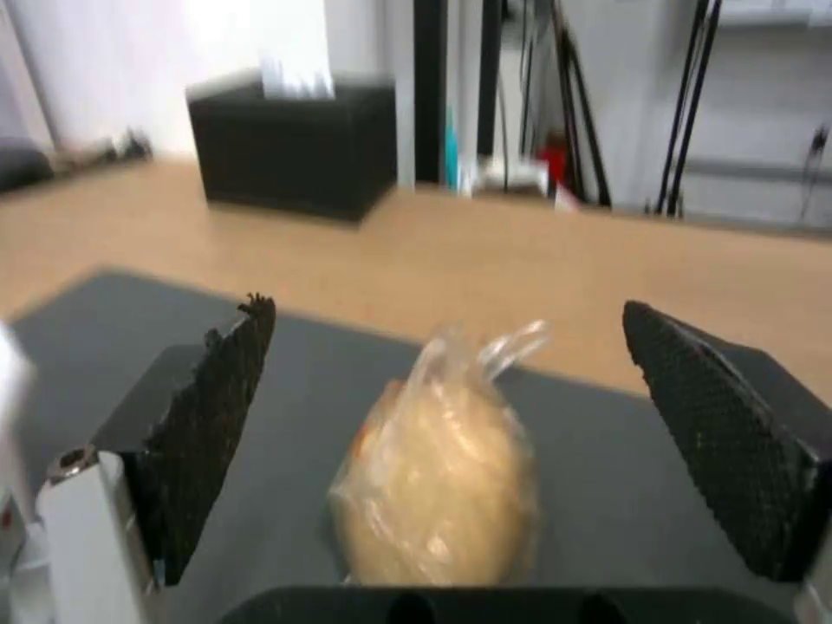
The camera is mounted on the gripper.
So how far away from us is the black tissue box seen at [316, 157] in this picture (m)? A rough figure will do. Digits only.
0.44
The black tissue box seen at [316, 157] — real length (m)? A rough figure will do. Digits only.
0.23
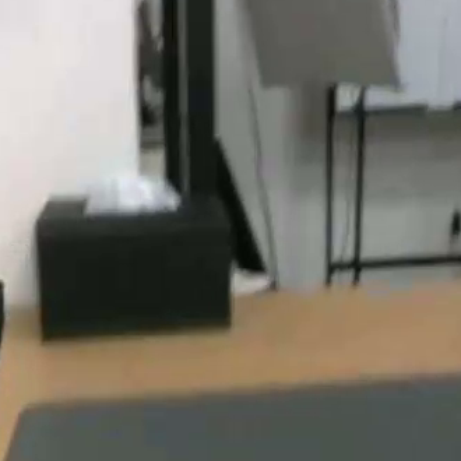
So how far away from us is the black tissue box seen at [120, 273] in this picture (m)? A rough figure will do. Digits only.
0.69
